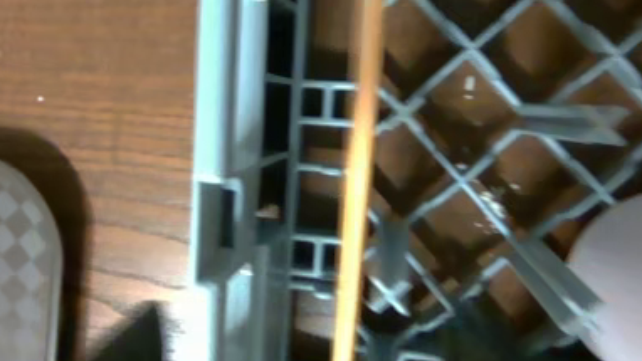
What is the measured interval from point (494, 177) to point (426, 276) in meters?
0.052

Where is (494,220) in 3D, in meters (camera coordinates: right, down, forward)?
(0.071, 0.016, 0.228)

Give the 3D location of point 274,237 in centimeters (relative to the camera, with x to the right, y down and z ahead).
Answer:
(-1.9, 2.3, 22.1)

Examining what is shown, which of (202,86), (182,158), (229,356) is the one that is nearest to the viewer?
(202,86)

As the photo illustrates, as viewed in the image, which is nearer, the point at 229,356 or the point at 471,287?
the point at 229,356

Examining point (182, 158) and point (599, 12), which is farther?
point (182, 158)

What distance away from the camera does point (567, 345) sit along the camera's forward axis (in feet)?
0.786

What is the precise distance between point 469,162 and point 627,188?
0.206 feet

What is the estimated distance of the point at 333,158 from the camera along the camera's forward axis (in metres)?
0.238

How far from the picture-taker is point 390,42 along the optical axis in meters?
0.238

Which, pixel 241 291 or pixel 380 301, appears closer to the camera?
pixel 241 291

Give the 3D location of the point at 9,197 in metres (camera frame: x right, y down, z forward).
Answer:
(-0.160, 0.009, 0.273)

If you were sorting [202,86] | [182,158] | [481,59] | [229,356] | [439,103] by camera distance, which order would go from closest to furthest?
[202,86] < [229,356] < [481,59] < [439,103] < [182,158]

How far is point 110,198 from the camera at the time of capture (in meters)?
0.269

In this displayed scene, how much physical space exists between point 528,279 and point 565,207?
60 mm

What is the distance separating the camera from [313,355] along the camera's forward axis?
0.259 m

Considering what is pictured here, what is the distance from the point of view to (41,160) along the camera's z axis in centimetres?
27.2

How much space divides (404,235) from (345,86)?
0.221 ft

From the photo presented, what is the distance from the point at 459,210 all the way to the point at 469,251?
0.061 ft

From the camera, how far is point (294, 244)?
0.806 ft

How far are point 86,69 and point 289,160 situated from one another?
11.5cm

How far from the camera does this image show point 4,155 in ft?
0.901

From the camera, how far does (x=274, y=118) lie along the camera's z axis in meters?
0.236
